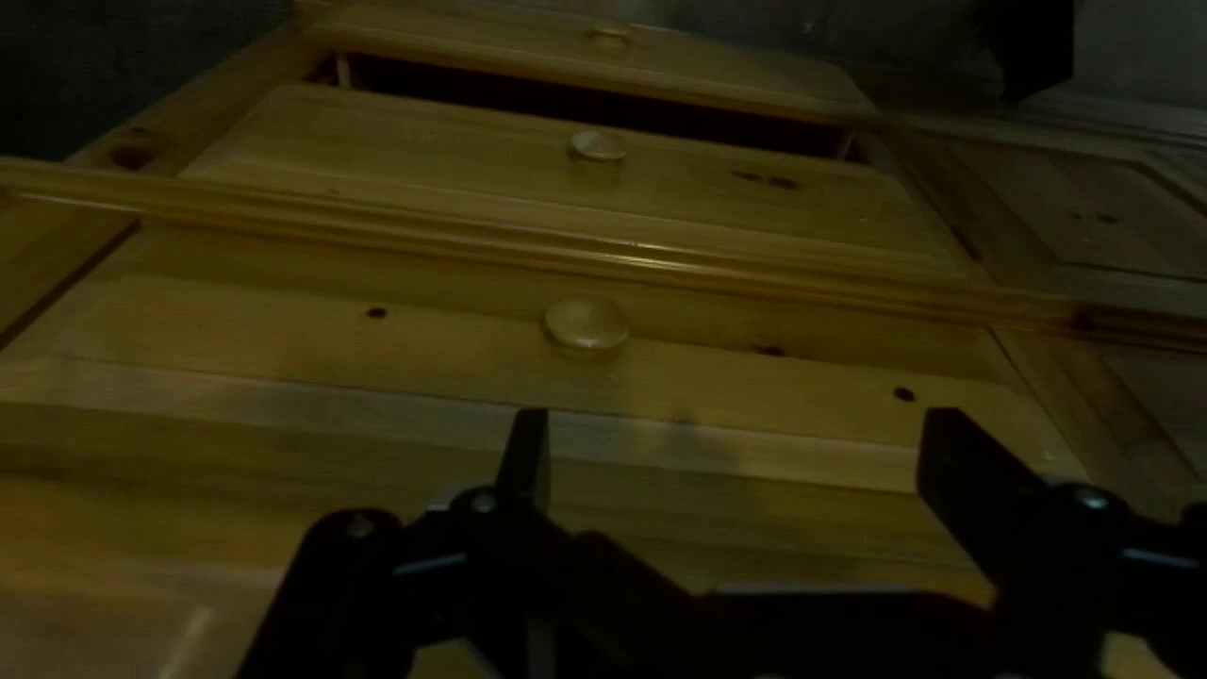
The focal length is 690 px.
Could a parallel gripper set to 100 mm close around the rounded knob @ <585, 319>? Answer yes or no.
yes
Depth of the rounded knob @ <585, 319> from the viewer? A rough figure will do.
around 37 cm
